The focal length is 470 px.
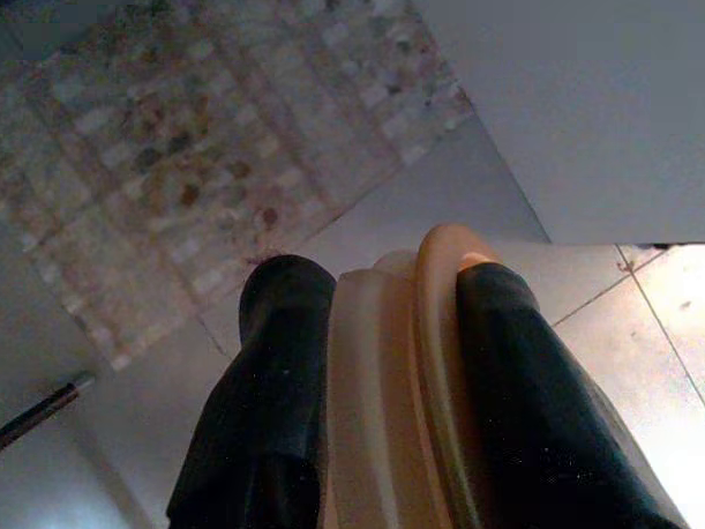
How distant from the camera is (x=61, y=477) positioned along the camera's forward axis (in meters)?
0.66

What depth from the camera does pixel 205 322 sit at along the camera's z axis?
26.54 inches

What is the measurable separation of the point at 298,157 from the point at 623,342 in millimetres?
581

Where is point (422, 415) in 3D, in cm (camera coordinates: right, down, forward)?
(1.0, 2.1, 6.6)

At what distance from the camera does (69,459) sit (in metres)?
0.66

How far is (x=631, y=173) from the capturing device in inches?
18.32

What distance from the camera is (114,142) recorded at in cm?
64.7

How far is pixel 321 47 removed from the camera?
0.67 m

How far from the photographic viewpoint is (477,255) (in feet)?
0.32

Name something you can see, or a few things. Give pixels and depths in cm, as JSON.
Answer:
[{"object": "orange-lidded round container", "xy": [384, 425], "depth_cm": 6.4}]

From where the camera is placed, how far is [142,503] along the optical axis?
67.3 centimetres

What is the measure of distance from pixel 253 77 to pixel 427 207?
0.31 meters

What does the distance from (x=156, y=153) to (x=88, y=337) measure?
27.7cm

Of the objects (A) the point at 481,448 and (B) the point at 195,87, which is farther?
(B) the point at 195,87

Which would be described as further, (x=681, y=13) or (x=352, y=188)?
(x=352, y=188)

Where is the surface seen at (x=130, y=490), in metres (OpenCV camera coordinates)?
(-0.318, 0.324, 0.671)

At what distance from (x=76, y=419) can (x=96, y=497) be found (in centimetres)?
11.4

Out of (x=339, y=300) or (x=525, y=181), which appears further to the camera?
(x=525, y=181)
